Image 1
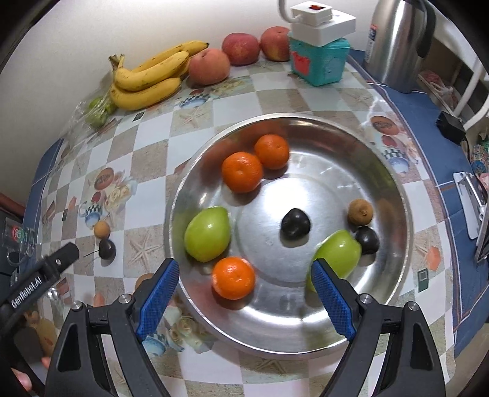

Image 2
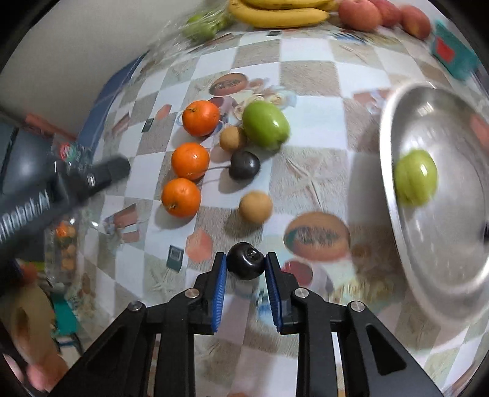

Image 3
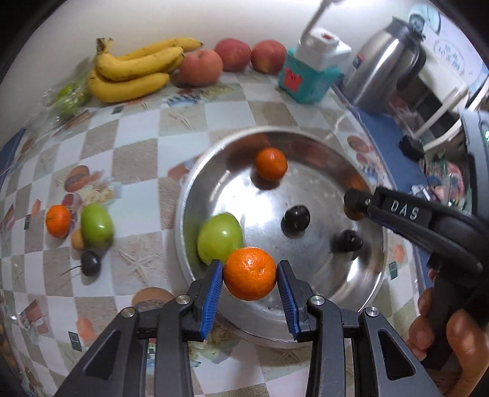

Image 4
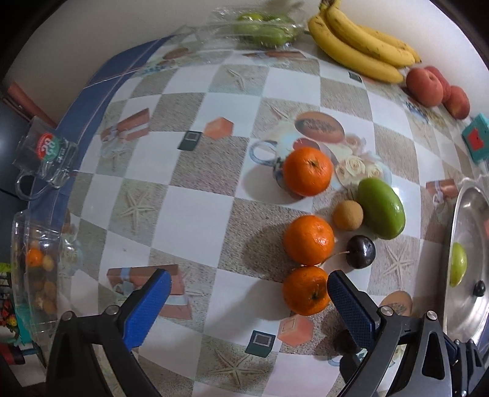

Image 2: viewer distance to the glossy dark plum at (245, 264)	11.5 cm
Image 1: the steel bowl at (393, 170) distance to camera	13.9 cm
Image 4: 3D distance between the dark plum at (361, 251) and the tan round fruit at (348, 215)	3.0 cm
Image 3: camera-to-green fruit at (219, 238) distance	14.9 cm
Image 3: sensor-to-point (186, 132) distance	21.4 cm
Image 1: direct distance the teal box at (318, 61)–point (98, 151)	39.9 cm
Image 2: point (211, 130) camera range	17.6 cm
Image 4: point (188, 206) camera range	15.9 cm
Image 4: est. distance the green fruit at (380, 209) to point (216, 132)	16.2 cm
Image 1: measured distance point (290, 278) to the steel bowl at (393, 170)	14.8 cm
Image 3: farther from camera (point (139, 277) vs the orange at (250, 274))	Point (139, 277)
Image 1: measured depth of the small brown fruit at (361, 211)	14.5 cm
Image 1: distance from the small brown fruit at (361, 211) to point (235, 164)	12.2 cm
